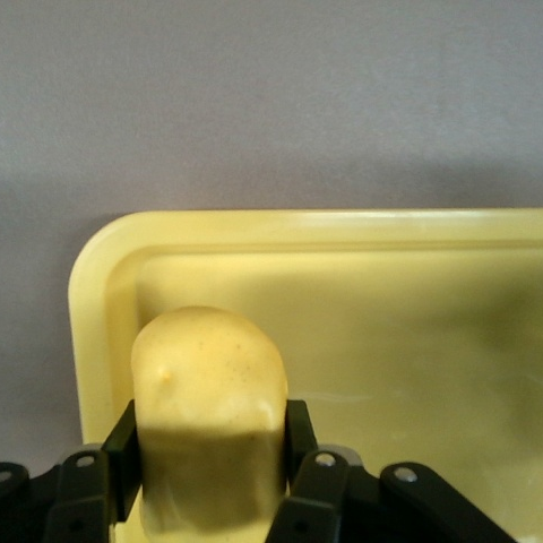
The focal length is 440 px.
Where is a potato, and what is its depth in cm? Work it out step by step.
Location: (207, 413)
Opposite edges: (136, 424), (284, 424)
Size in pixels = 284 − 136 = 148 px
Actual size ≈ 4.5 cm
Depth = focal length × actual size ÷ size in pixels = 440 × 4.5 ÷ 148 = 13.4 cm
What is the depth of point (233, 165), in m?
0.20
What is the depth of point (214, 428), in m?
0.13
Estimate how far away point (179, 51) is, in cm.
19.0
